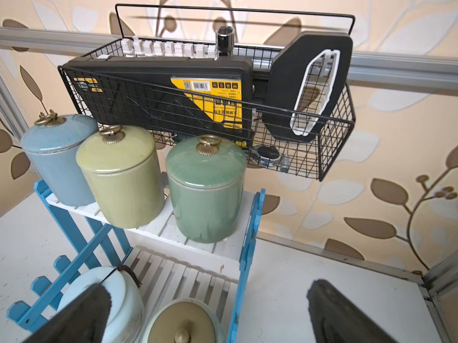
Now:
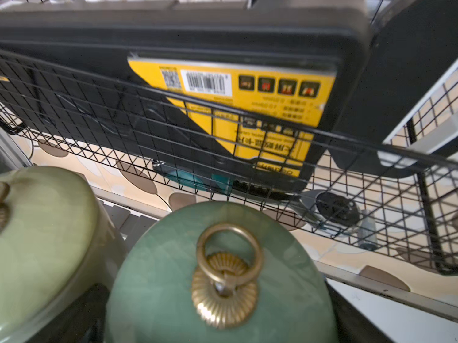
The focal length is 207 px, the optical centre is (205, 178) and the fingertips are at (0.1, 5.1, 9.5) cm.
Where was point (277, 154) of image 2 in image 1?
[230, 116]
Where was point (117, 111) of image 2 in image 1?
[160, 102]
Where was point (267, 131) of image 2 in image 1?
[225, 105]
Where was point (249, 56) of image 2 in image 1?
[214, 75]
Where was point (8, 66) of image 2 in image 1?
[108, 83]
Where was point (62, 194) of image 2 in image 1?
[137, 131]
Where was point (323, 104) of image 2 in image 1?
[240, 91]
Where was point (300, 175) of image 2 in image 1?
[242, 126]
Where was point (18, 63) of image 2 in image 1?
[115, 81]
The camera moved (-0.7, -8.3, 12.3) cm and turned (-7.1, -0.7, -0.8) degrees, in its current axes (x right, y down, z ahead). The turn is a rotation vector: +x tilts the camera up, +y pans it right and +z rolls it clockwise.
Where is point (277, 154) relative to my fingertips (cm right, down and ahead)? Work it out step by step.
Match in image 1: (230, 116)
Lens distortion: small, but non-square pixels can throw off triangulation
Depth ~ 11.0 cm
Right of the camera = (x - centre x) * depth / focal length = (277 - 205) * 11.0 / 207 = 3.8 cm
Down from the camera = (y - centre y) * depth / focal length = (154 - 178) * 11.0 / 207 = -1.3 cm
From the fingertips = (right, down, depth) - fingertips = (3.8, -1.3, 11.0) - (0.1, 5.1, 9.5) = (3.7, -6.4, 1.5) cm
Would the fingertips close on that exact spot? no
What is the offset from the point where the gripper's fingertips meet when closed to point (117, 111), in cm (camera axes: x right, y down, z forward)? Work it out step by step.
Match in image 1: (160, 102)
Lens distortion: small, but non-square pixels can throw off triangulation
Depth ~ 12.5 cm
Right of the camera ~ -5.3 cm
Down from the camera ~ -3.8 cm
From the fingertips = (right, down, depth) - fingertips = (-5.3, -3.8, 12.5) - (0.1, 5.1, 9.5) = (-5.4, -8.9, 3.0) cm
Would the fingertips close on that exact spot? no
